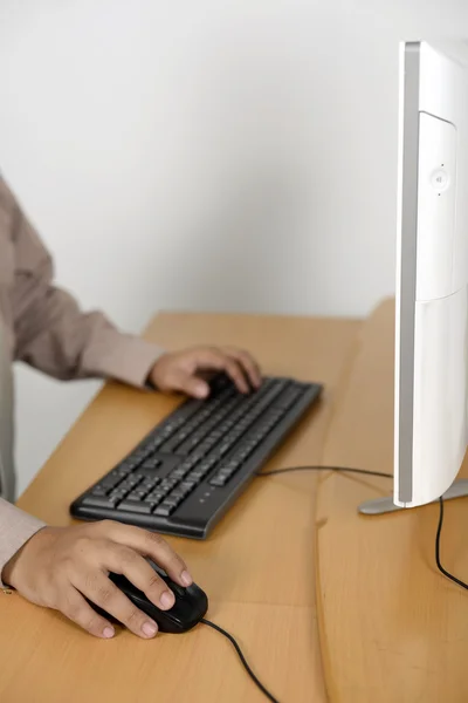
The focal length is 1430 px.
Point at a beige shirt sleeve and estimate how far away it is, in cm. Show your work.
Pixel: (64, 320)
Edges: (1, 184), (130, 383)
Size in pixels = sqrt((130 - 1)**2 + (383 - 184)**2) = 237 px
Real size ~ 34.6 cm
Distance from the camera = focal length * real size / size in pixels = 1430 * 34.6 / 237 = 208.8 cm
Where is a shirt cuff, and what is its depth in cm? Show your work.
Pixel: (126, 359)
Edges: (95, 357), (157, 360)
Size in pixels = sqrt((157 - 95)**2 + (360 - 357)**2) = 62 px
Real size ~ 8.6 cm
Distance from the camera = focal length * real size / size in pixels = 1430 * 8.6 / 62 = 198.4 cm
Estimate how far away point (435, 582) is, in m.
1.429
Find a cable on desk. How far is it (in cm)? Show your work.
Pixel: (325, 469)
Edges: (257, 473), (392, 475)
Size in pixels = sqrt((392 - 257)**2 + (475 - 473)**2) = 135 px
Real size ~ 15.7 cm
Distance from the camera = focal length * real size / size in pixels = 1430 * 15.7 / 135 = 166.3 cm
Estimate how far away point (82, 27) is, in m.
2.338
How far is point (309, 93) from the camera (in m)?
2.253
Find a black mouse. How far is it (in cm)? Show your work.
Pixel: (178, 612)
Edges: (91, 603), (205, 613)
Size in pixels = sqrt((205 - 91)**2 + (613 - 603)**2) = 114 px
Real size ~ 11.1 cm
Distance from the camera = focal length * real size / size in pixels = 1430 * 11.1 / 114 = 139.2 cm
